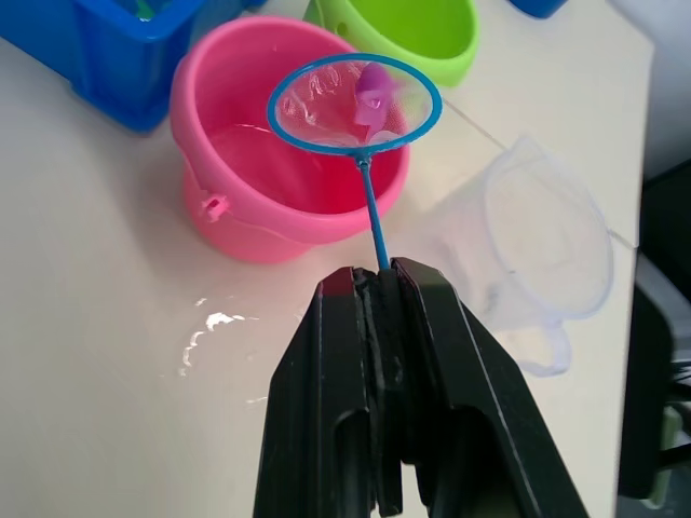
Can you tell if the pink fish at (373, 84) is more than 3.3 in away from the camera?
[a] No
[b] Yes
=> b
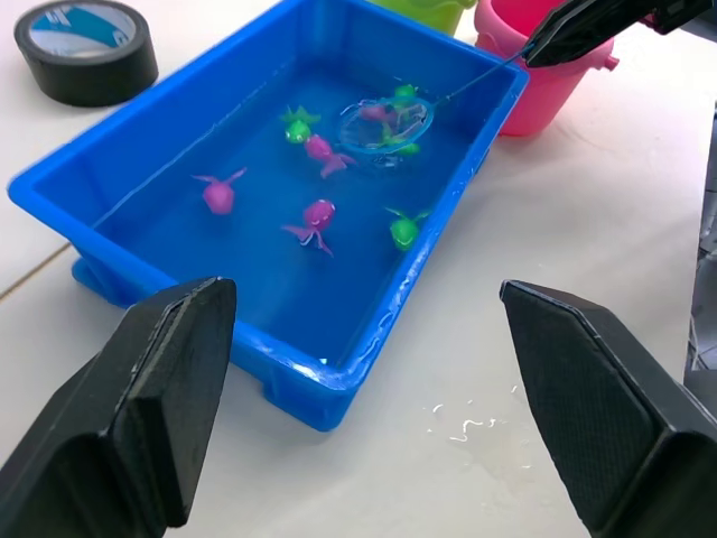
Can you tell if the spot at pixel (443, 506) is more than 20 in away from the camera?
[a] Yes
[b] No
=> b
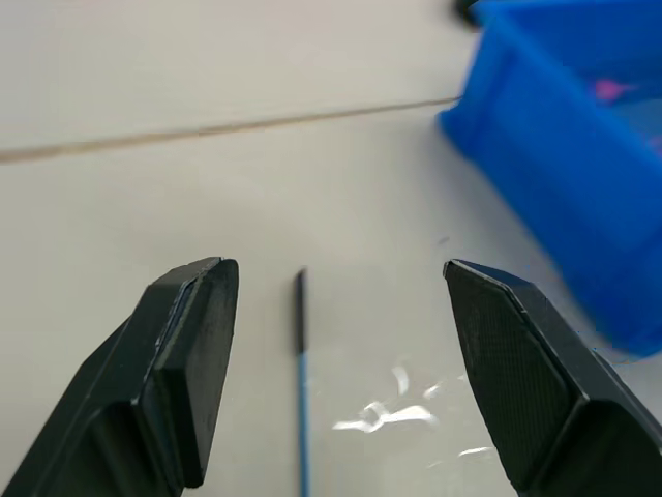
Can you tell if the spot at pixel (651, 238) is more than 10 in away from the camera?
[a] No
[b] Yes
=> a
